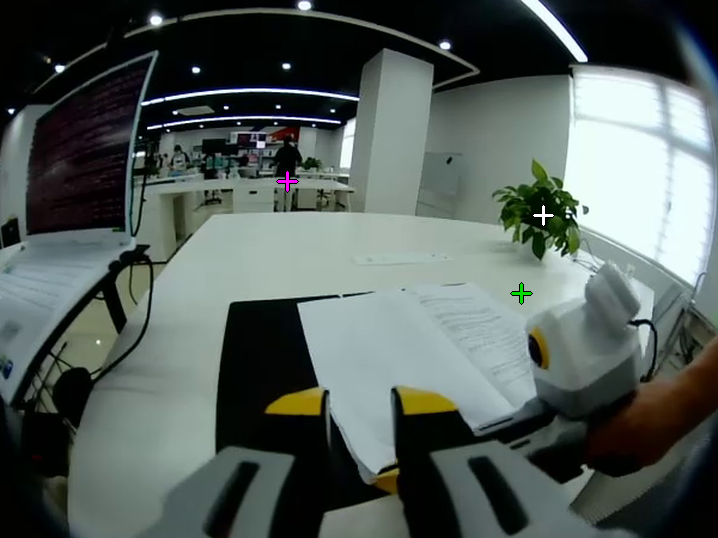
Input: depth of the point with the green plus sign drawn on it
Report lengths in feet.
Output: 1.7 feet
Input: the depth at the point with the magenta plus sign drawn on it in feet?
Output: 9.1 feet
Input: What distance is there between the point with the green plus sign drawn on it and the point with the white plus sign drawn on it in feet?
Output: 1.4 feet
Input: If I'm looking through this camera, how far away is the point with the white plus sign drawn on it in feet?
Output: 2.3 feet
